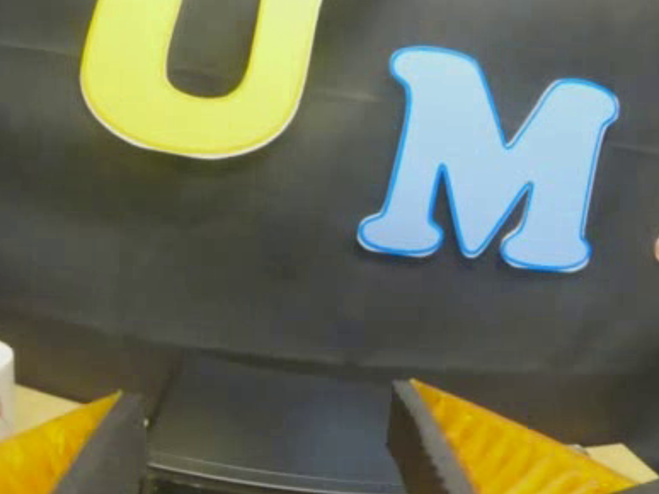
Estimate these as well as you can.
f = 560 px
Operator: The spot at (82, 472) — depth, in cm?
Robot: 10.5 centimeters.
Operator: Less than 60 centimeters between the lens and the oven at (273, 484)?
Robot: Yes.
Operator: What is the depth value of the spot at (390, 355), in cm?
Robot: 77.1 centimeters.
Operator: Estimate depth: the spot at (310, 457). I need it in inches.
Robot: 18.5 inches.
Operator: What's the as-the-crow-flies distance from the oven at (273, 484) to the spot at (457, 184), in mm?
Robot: 497 millimeters.
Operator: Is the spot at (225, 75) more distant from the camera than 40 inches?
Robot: No.
